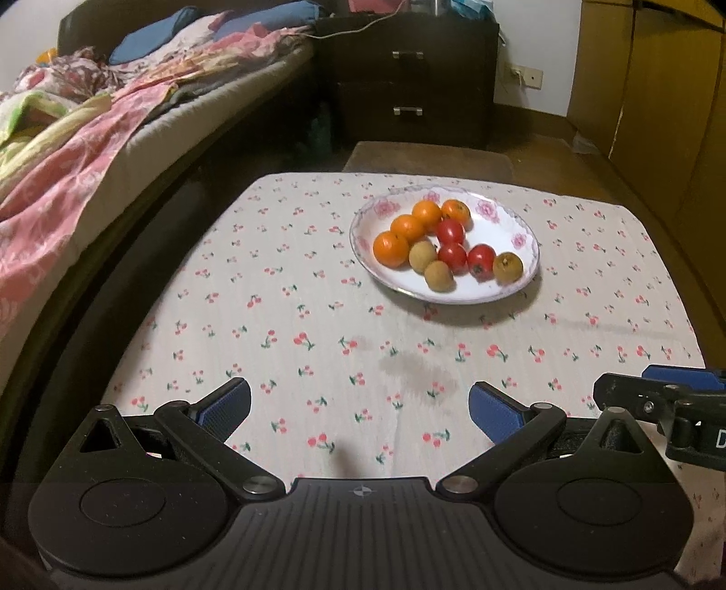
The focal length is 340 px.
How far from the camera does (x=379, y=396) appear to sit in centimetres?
24.7

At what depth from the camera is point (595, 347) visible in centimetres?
25.8

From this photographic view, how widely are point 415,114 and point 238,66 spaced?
65.7 centimetres

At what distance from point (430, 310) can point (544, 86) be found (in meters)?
1.454

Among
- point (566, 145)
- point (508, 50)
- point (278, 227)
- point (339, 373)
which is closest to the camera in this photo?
point (339, 373)

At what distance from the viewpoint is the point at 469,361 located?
0.858 ft

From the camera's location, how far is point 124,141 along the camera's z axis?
275 mm

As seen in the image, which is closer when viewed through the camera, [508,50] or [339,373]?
[339,373]

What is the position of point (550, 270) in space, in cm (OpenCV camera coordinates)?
(20.3, -3.9, 32.5)

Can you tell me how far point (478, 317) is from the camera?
0.289m

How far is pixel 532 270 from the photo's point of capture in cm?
27.5

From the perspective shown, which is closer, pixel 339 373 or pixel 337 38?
pixel 339 373

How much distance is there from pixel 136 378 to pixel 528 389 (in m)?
0.337

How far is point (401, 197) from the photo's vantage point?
37.4 cm

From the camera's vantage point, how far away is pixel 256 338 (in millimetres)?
284

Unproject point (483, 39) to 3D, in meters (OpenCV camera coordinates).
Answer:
(0.367, -0.802, 0.738)

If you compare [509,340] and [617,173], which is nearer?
[509,340]

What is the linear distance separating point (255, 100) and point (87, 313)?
1.707 feet

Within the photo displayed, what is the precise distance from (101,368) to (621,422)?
0.379m

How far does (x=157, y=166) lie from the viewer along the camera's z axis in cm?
33.5

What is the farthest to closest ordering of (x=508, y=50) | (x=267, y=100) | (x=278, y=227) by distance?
(x=508, y=50) > (x=267, y=100) > (x=278, y=227)

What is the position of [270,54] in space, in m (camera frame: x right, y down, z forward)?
(-0.210, -0.573, 0.598)

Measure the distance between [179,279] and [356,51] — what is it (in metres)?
0.925
